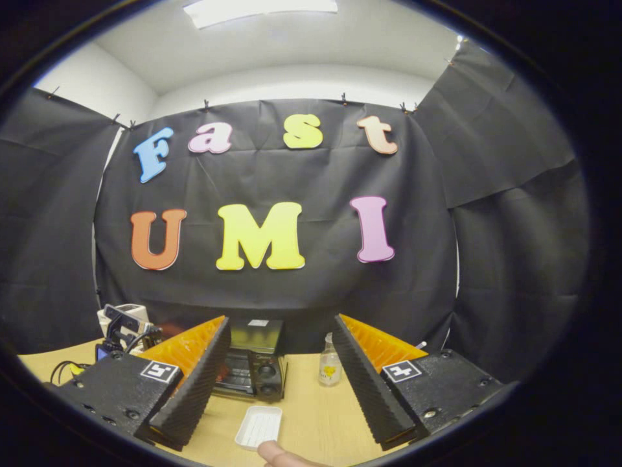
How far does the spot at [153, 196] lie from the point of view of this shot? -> About 0.784 meters.
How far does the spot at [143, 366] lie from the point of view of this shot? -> About 0.048 meters.
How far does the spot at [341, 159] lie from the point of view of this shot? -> About 0.913 meters.
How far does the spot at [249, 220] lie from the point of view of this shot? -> About 0.820 meters.
